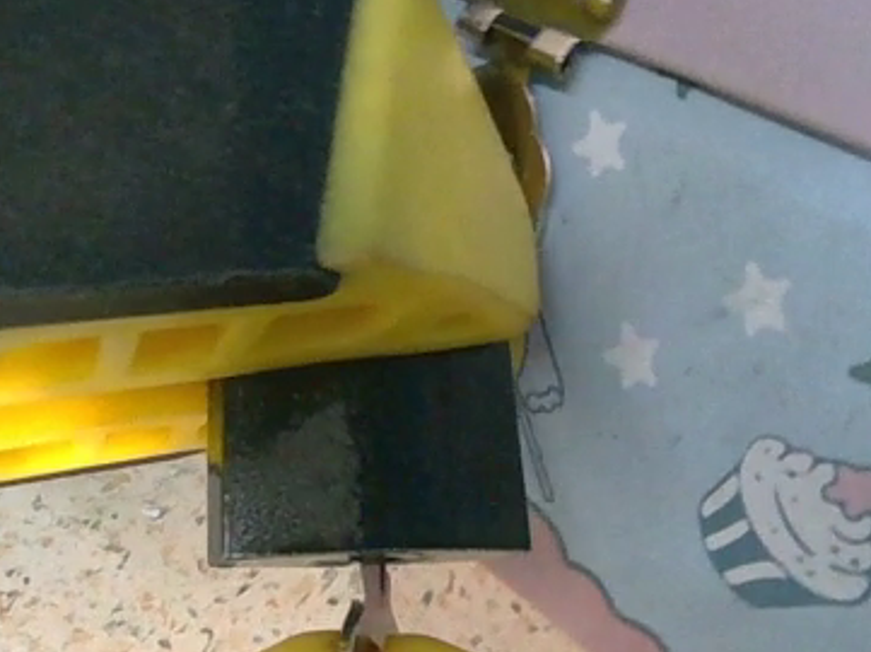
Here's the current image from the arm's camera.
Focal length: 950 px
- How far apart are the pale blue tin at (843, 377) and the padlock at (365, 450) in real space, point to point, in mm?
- approx. 46 mm
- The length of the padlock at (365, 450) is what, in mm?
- approx. 30 mm
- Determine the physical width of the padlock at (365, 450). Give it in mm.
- approx. 18 mm
